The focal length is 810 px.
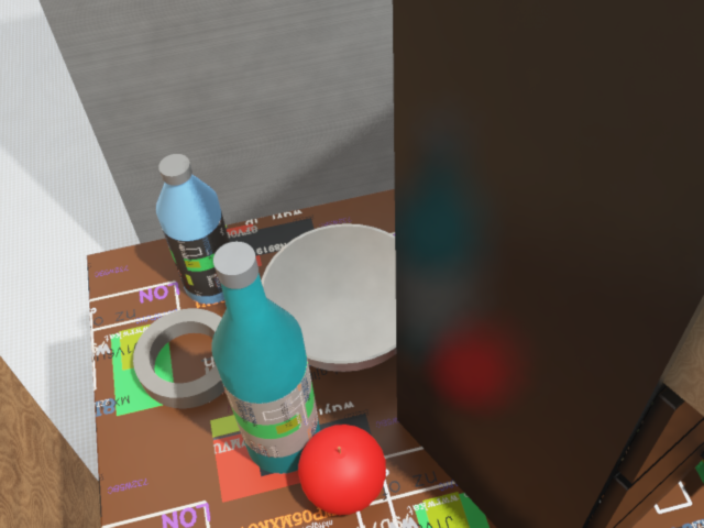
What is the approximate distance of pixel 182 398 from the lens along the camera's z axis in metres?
0.829

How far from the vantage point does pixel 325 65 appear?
128.1 centimetres

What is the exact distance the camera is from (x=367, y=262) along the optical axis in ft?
2.990

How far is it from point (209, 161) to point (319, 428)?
2.297ft

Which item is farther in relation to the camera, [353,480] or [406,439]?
[406,439]

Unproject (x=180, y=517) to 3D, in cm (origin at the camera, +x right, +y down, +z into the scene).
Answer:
(-16.4, 24.3, 77.7)

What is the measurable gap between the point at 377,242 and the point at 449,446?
0.828 ft

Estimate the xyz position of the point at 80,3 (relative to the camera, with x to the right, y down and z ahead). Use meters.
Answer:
(-0.368, -0.353, 1.100)

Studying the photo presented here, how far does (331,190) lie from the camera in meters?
1.513

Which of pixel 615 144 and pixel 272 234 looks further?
pixel 272 234

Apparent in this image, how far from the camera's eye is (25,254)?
1826mm

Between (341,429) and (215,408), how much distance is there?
16.4cm

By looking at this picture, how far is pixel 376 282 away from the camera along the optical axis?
91.1 cm

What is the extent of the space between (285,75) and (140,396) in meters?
0.618

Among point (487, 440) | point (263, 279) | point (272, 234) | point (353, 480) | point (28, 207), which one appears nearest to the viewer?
point (487, 440)

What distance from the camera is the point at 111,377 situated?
87.2 cm

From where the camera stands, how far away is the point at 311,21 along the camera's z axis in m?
1.211
